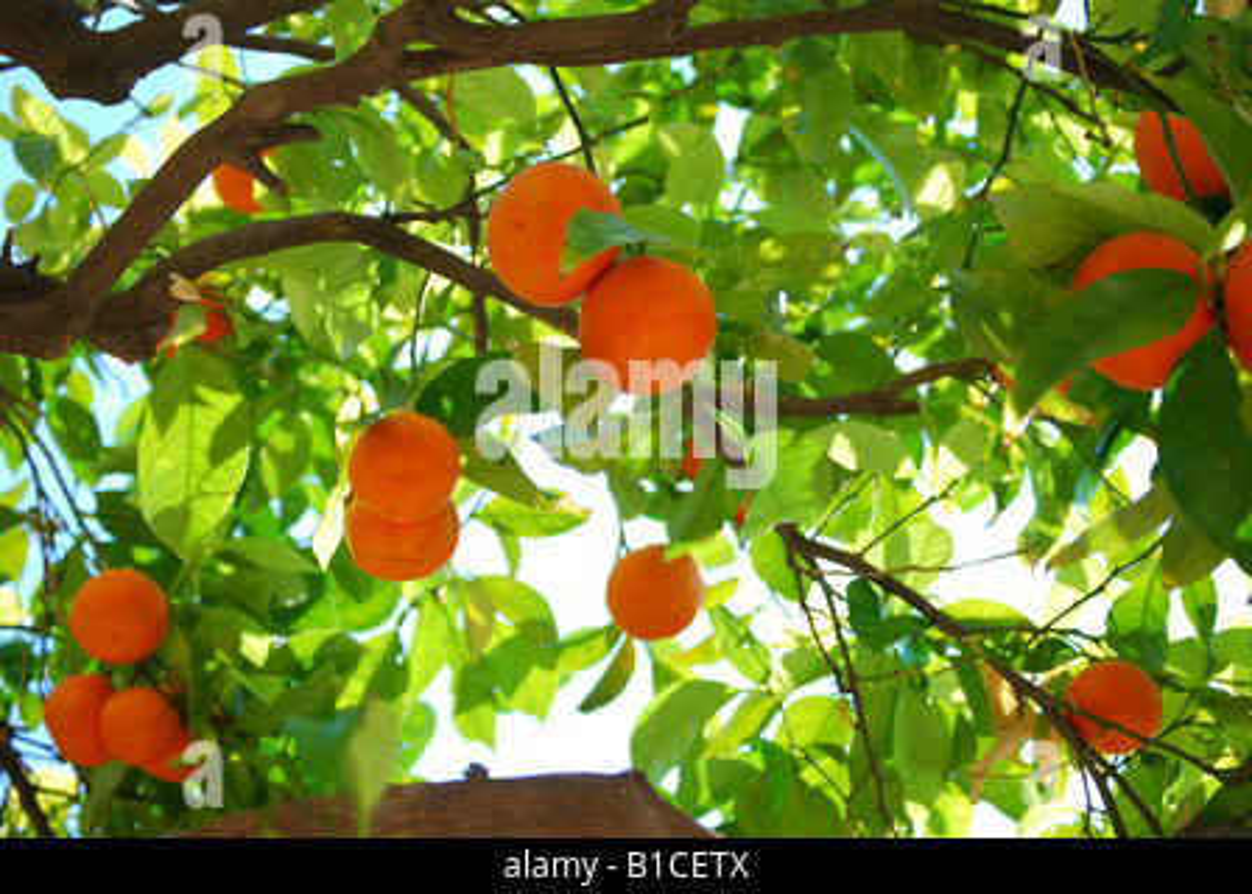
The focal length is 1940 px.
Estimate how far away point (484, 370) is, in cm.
116.8
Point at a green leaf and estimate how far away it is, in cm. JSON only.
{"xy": [1088, 222], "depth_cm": 93.2}
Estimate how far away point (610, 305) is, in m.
0.994
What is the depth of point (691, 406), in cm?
114.1
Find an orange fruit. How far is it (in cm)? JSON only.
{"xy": [1133, 258], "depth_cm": 90.5}
